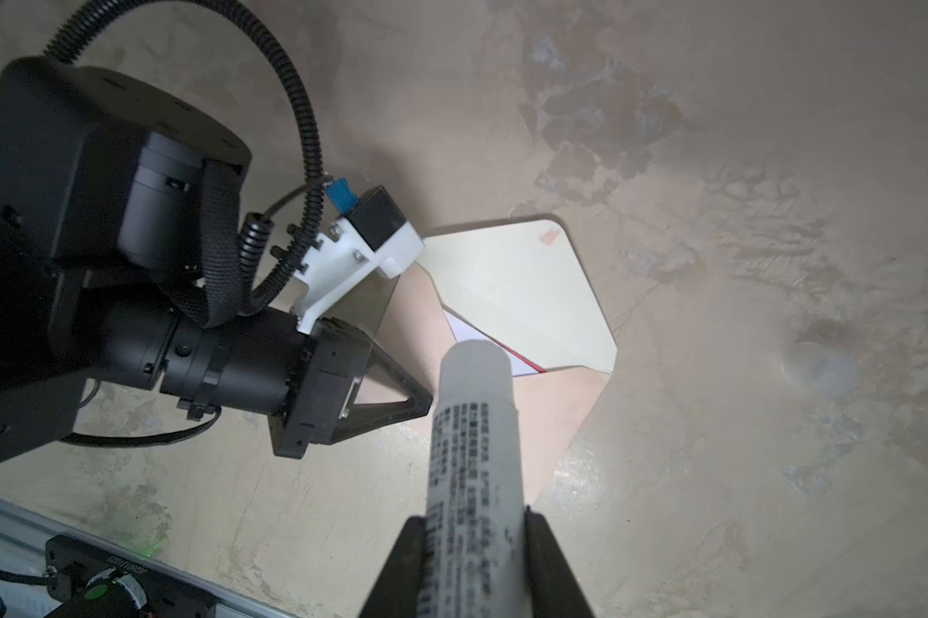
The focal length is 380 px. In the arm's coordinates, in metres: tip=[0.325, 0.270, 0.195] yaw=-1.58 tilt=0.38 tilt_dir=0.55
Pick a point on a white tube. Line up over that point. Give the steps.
White tube: pixel (476, 414)
Where the gripper would land: (522, 364)
Offset right in the picture ≈ 0.000 m
Offset up in the picture ≈ 0.029 m (measured parallel to the ground, though from here the point appears below the landing spot)
Picture right, in the arm's axes = (cos(yaw), sin(yaw)) = (cos(-1.58), sin(-1.58)) = (-0.009, -1.000)
Picture up, in the arm's axes = (-sin(yaw), cos(yaw)) = (1.000, -0.009)
Move = offset right × picture right + offset up × picture up = 0.000 × (-0.009, -1.000) + 0.029 × (1.000, -0.009) = (0.029, 0.000) m
Target = tip + move = (0.325, 0.270) + (0.029, 0.000) = (0.354, 0.270) m
Distance to move = √(0.029² + 0.000²) = 0.029 m
Already lined up (within 0.02 m)? 0.029 ≥ 0.02, so no
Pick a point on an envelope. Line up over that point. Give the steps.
Envelope: pixel (559, 414)
Where the gripper would land: (522, 364)
Offset right in the picture ≈ 0.026 m
Offset up in the picture ≈ -0.034 m
Picture right, in the arm's axes = (cos(yaw), sin(yaw)) = (cos(-1.58), sin(-1.58)) = (-0.009, -1.000)
Picture up, in the arm's axes = (-sin(yaw), cos(yaw)) = (1.000, -0.009)
Move = offset right × picture right + offset up × picture up = 0.026 × (-0.009, -1.000) + (-0.034) × (1.000, -0.009) = (-0.034, -0.026) m
Target = tip + move = (0.325, 0.270) + (-0.034, -0.026) = (0.291, 0.244) m
Distance to move = √((-0.034)² + (-0.026)²) = 0.043 m
Already lined up (within 0.02 m)? 0.043 ≥ 0.02, so no
